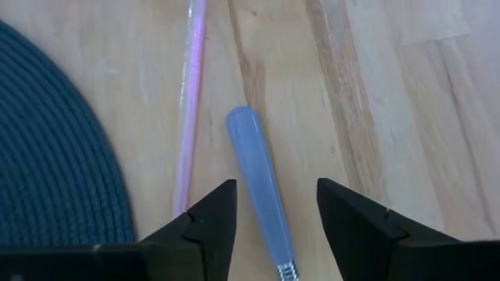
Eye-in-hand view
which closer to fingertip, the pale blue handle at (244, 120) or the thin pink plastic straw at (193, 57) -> Closest is the pale blue handle.
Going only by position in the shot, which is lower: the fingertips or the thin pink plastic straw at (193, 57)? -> The fingertips are lower in the shot.
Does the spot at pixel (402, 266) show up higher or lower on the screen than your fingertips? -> In the photo, the spot at pixel (402, 266) appears lower than the fingertips.
